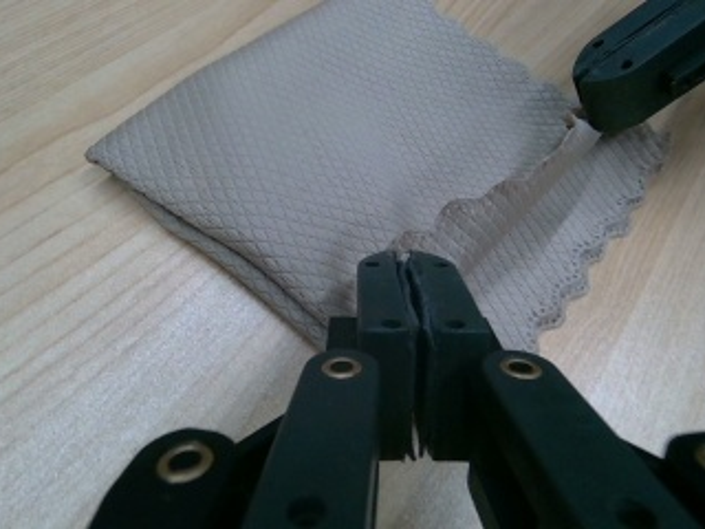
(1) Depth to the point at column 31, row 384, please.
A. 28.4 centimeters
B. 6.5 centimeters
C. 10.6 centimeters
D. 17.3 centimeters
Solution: C
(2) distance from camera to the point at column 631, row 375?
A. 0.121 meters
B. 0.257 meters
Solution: A
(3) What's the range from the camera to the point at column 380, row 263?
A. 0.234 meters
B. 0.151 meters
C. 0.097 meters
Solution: C
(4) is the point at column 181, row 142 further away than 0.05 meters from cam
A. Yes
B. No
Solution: A
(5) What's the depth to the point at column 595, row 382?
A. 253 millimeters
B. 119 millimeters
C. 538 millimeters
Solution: B
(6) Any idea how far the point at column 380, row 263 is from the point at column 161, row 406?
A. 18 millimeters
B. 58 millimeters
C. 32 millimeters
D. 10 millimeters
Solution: B
